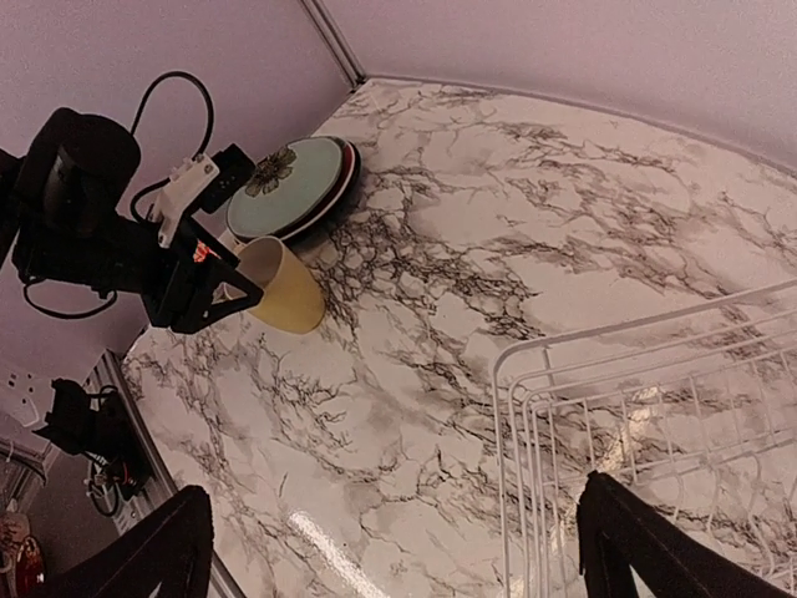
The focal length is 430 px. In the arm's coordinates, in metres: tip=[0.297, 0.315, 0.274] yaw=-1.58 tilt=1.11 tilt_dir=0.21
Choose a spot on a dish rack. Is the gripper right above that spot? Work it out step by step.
Dish rack: pixel (676, 401)
Spot straight below the gripper: (524, 535)
Gap right in the picture: about 0.142 m
Gap up in the picture: about 0.081 m
Picture right, in the arm's axes = (cos(yaw), sin(yaw)) = (cos(-1.58), sin(-1.58)) = (-0.009, -1.000)
Picture up, in the arm's axes = (-sin(yaw), cos(yaw)) = (1.000, -0.009)
Move = gap right * picture right + gap up * picture up = 0.142 * (-0.009, -1.000) + 0.081 * (1.000, -0.009) = (0.080, -0.143) m
Target = tip + move = (0.297, 0.315) + (0.080, -0.143) = (0.377, 0.172) m
Distance to move = sqrt(0.080^2 + (-0.143)^2) = 0.164 m
Lined up (within 0.02 m)? 0.164 >= 0.02, so no
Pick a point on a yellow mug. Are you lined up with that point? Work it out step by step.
Yellow mug: pixel (292, 305)
Spot straight below the gripper: (524, 535)
Gap right in the picture: about -0.197 m
Gap up in the picture: about 0.235 m
Picture right, in the arm's axes = (cos(yaw), sin(yaw)) = (cos(-1.58), sin(-1.58)) = (-0.009, -1.000)
Picture up, in the arm's axes = (-sin(yaw), cos(yaw)) = (1.000, -0.009)
Move = gap right * picture right + gap up * picture up = -0.197 * (-0.009, -1.000) + 0.235 * (1.000, -0.009) = (0.237, 0.195) m
Target = tip + move = (0.297, 0.315) + (0.237, 0.195) = (0.534, 0.510) m
Distance to move = sqrt(0.237^2 + 0.195^2) = 0.307 m
Lined up (within 0.02 m)? 0.307 >= 0.02, so no
